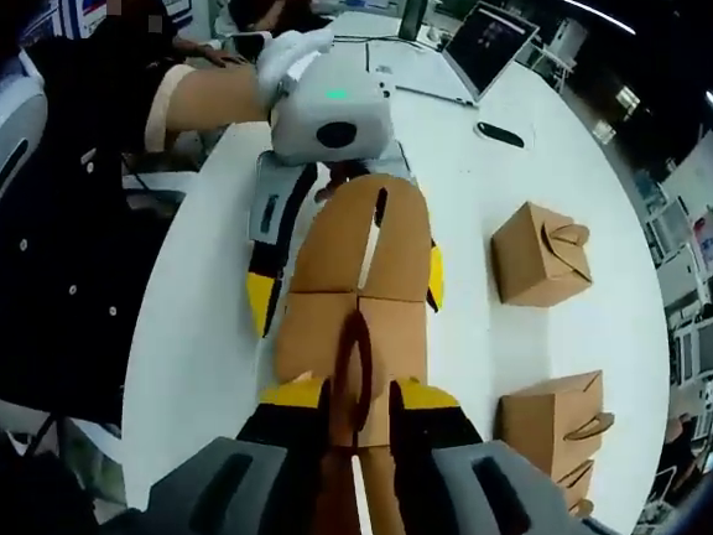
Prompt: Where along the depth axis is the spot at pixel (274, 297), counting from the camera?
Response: 7.0 inches

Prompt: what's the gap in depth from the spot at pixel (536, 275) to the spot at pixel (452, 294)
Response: 2.1 inches

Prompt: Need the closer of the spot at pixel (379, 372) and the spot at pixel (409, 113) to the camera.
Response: The spot at pixel (379, 372)

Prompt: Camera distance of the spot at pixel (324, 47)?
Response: 4.7 inches

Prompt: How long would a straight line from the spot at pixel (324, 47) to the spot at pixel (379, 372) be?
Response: 7.7 inches

